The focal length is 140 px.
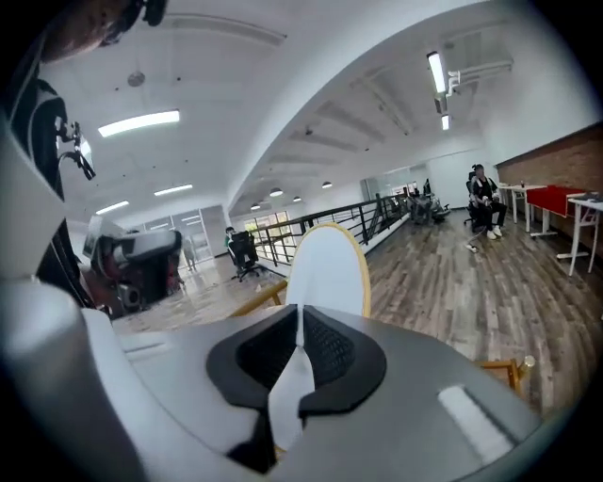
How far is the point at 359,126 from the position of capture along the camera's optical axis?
3.78 m

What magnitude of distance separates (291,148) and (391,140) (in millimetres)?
4184

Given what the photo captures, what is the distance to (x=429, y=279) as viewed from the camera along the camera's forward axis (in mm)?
1286

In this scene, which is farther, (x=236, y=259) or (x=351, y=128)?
(x=351, y=128)

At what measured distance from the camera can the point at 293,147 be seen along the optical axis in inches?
176.49

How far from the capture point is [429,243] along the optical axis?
2155 mm

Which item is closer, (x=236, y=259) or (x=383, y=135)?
(x=236, y=259)

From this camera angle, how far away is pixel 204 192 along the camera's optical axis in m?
4.49

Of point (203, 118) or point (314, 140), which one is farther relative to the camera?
point (314, 140)

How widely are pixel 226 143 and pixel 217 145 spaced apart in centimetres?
27.7

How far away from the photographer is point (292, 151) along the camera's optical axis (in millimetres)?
4773

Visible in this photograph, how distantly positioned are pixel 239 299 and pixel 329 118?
4.70 m

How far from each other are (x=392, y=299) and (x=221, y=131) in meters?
4.58

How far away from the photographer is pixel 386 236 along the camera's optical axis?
10.551ft

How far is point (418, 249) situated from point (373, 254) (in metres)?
0.84

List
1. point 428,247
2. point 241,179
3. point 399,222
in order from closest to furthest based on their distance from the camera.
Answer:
point 428,247
point 241,179
point 399,222

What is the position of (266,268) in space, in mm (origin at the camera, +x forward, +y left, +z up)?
(3209, 847, -802)

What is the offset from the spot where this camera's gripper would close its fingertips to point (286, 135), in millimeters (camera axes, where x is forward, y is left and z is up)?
(1579, 203, 1396)

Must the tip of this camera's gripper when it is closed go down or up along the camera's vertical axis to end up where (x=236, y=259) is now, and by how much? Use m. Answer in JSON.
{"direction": "down", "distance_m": 0.454}

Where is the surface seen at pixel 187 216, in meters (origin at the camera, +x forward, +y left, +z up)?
(4.278, 4.109, 0.627)

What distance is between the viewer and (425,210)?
3.21 metres

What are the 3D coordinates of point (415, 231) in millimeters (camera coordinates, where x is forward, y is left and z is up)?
(3100, -2894, 85)

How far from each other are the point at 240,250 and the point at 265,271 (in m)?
0.82

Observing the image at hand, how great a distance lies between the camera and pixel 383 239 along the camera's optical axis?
309.9 cm

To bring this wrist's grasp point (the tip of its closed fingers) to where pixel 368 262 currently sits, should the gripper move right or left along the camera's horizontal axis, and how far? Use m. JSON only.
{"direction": "right", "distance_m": 1.133}

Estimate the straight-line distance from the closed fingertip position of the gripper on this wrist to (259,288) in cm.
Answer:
250.0

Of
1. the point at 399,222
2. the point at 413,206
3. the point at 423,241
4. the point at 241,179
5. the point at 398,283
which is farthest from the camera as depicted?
the point at 399,222
